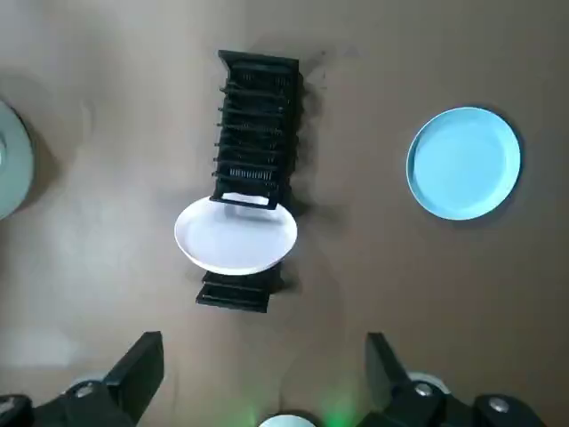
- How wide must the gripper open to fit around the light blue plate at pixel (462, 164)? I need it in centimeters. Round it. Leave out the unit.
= 19
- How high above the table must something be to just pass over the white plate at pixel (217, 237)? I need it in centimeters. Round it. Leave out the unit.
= 17
